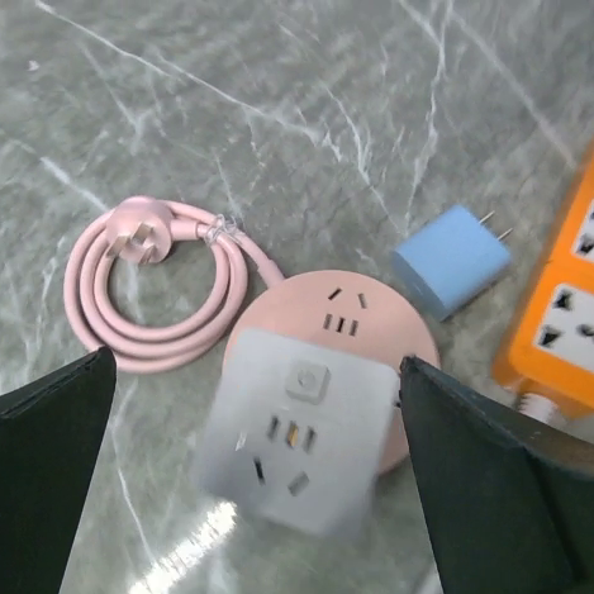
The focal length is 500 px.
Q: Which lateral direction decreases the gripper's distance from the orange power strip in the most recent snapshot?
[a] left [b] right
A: [b] right
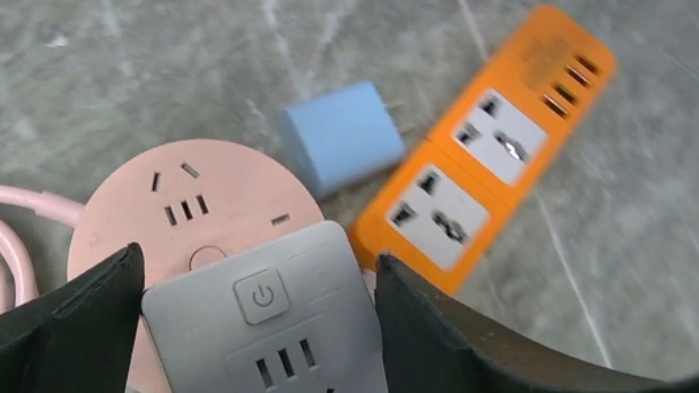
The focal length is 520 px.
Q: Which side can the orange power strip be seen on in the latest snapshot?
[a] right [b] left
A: [a] right
